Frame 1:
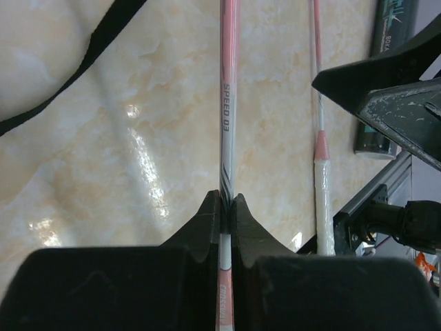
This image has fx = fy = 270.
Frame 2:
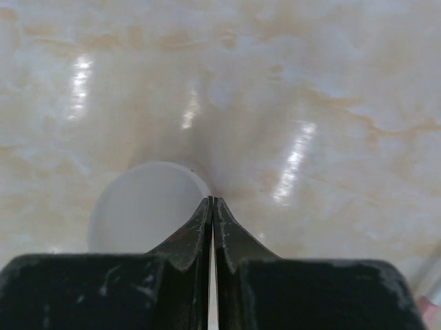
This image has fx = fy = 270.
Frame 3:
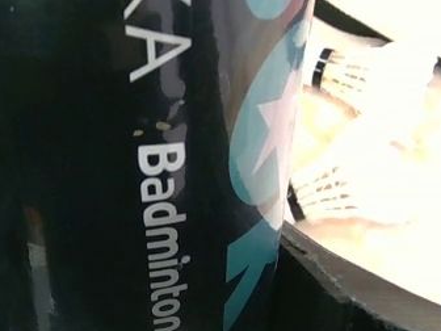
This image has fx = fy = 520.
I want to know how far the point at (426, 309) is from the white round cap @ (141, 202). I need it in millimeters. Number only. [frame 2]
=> 183
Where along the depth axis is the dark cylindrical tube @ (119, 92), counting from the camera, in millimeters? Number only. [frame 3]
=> 66
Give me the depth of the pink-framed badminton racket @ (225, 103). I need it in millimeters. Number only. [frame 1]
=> 105
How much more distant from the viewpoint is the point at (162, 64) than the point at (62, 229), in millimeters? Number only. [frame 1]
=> 41
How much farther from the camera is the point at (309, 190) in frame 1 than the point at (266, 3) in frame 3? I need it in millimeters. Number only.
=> 354
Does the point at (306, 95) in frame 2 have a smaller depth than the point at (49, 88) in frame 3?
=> nope
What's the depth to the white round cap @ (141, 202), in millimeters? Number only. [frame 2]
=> 155
